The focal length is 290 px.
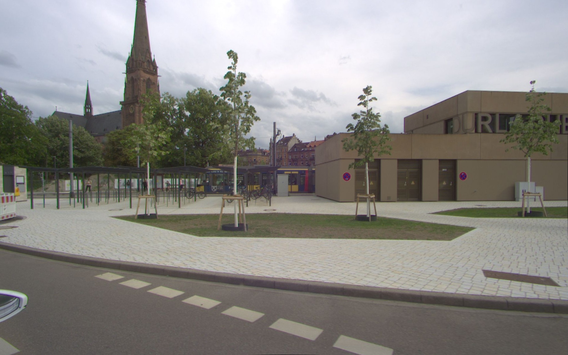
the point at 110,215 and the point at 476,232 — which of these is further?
the point at 110,215

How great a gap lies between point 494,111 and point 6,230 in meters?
26.8

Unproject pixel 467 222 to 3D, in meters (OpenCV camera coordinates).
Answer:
(7.16, 1.50, 11.37)

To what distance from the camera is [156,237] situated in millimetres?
8006

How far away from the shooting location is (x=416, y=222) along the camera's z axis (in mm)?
11978

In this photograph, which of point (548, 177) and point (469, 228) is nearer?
point (469, 228)

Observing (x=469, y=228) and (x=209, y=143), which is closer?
(x=469, y=228)

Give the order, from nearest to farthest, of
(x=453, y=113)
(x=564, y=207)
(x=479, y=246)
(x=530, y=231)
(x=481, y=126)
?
1. (x=479, y=246)
2. (x=530, y=231)
3. (x=564, y=207)
4. (x=481, y=126)
5. (x=453, y=113)

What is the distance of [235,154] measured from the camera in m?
9.96

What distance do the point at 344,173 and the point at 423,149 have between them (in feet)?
19.0

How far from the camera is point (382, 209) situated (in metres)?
16.3

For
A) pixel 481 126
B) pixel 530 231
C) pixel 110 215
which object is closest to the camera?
pixel 530 231

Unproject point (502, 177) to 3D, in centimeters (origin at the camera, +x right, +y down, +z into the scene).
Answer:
(1546, -39, 2056)

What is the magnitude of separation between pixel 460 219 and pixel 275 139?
19.2 metres

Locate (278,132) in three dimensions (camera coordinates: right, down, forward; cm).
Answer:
(-54, -480, 2873)

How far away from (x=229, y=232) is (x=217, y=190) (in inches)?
904

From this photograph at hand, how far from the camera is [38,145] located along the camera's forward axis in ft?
197

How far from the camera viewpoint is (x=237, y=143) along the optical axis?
9949mm

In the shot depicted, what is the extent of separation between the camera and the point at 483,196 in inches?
806

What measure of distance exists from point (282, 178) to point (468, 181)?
49.5 feet

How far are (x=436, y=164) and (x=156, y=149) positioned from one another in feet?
58.5

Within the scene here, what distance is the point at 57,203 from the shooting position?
806 inches

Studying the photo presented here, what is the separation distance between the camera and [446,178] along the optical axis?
20.6m
